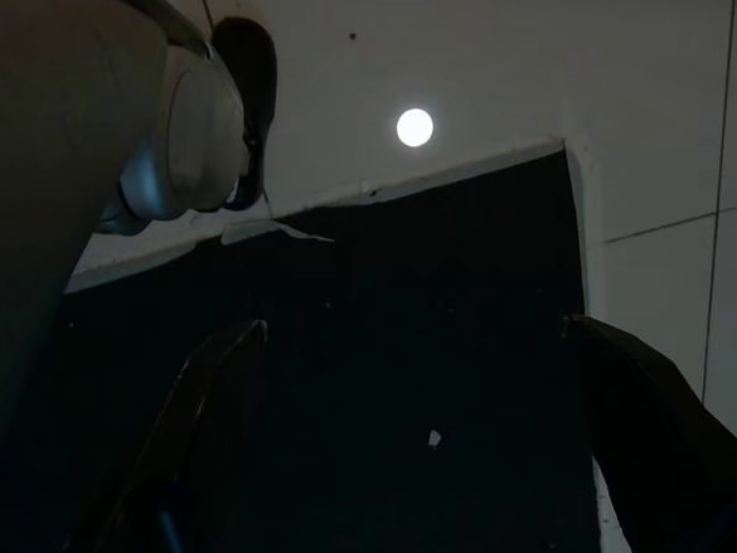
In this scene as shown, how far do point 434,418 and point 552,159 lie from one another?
1.123ft

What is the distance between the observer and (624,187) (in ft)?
1.981

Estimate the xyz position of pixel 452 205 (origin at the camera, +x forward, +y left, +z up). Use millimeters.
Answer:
(585, -97, 81)

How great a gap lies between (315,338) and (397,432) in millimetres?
158

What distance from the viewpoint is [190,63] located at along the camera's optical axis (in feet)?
0.706

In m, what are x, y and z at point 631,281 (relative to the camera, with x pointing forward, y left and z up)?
(0.633, -0.330, -0.006)

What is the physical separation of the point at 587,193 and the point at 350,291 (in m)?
0.303

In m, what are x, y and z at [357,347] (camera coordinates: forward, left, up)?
(0.607, 0.013, -0.083)

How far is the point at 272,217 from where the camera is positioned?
57.7cm

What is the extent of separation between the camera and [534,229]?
60.0cm

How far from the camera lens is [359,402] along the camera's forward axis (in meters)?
0.621

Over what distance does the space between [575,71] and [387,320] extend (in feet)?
1.162

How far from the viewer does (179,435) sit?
2.80 inches

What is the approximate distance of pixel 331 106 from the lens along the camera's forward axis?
557 millimetres

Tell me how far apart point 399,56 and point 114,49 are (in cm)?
44.7

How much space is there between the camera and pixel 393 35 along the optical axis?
0.540 meters

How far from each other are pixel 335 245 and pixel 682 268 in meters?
0.442

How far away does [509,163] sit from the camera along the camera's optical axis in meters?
0.581
